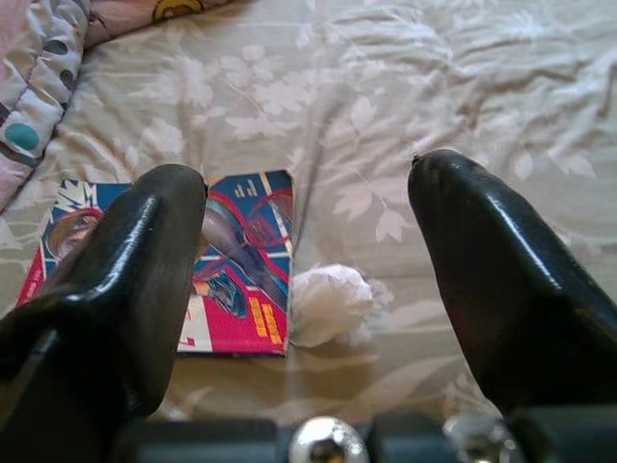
(1) What's the depth to the small crumpled white paper ball near (329, 305) (millimetres)? No need to be exact. Say it as you would aloud.
Solution: Two hundred eighty millimetres
(2) What's the depth to the surface at (40, 19) (millimetres)? No need to be exact. Say it as you would aloud.
Solution: Four hundred seventeen millimetres
(3) What's the depth to the surface at (83, 63) (millimetres)? No need to be exact. Say it as you would aloud.
Solution: Four hundred sixty-seven millimetres
(4) What's the depth to the surface at (384, 307) (millimetres)? No need to be exact. Say it as you would aloud.
Solution: Two hundred eighty-five millimetres
(5) What's the depth to the surface at (505, 32) (millimetres)? No need to be exact. Say it as you would aloud.
Solution: Four hundred fifty-six millimetres
(6) What's the depth to the surface at (458, 209) (millimetres)? No need to be exact. Say it as you would aloud.
Solution: Seventy-five millimetres
(7) Find the depth of the surface at (542, 201). Answer in millimetres. No need to be exact. Say it as you would aloud.
Solution: Three hundred twenty-eight millimetres
(8) What distance is the surface at (525, 260) from the camera at (millimetres)? No need to be exact. Say it as you would aloud.
Solution: Fifty-nine millimetres
